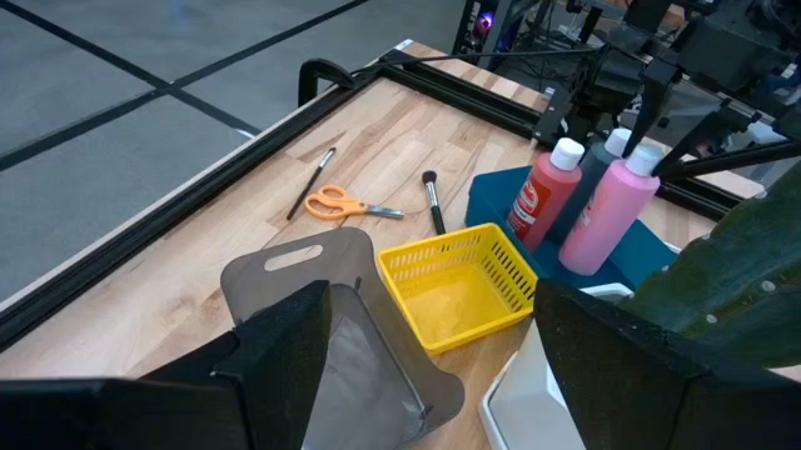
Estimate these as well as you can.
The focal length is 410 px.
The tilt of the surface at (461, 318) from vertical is 87 deg.
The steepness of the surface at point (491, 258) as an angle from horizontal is 79 deg.
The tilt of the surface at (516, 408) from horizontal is 83 deg.
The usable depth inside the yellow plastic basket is 0.056 meters.
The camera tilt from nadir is 44 deg.
